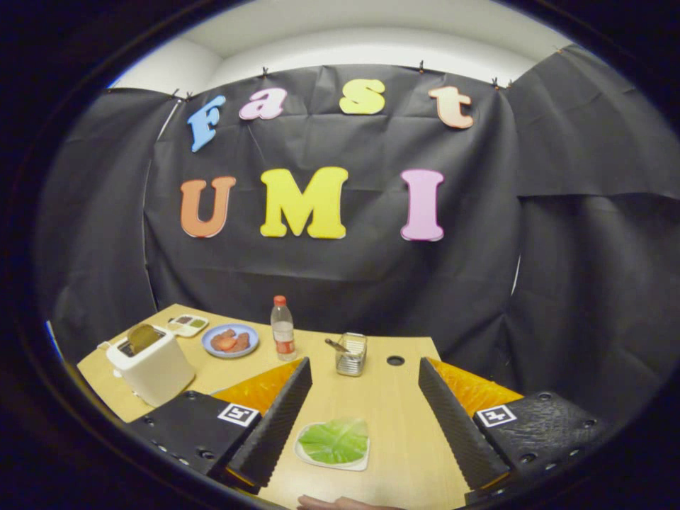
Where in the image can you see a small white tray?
(302, 455)

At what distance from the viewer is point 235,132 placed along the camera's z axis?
830mm

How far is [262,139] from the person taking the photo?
2.729 ft

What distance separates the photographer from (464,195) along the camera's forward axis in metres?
0.755

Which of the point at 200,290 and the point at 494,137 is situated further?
the point at 200,290

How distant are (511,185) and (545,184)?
169 mm

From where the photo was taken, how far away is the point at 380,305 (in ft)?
2.913

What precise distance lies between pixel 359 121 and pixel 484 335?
1.169m

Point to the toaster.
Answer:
[151,367]

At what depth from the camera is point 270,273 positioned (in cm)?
91.8

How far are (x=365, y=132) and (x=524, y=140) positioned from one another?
26.75 inches

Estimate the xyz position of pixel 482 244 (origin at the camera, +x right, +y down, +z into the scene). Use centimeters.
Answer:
(54.1, -5.2, 75.4)

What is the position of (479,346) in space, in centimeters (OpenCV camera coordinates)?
(59.8, 46.8, 78.8)

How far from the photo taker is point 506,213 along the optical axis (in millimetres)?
698

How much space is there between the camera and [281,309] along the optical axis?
57.9 cm

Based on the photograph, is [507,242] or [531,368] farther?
[507,242]

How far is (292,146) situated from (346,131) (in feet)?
0.753

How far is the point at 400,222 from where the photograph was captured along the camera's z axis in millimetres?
817
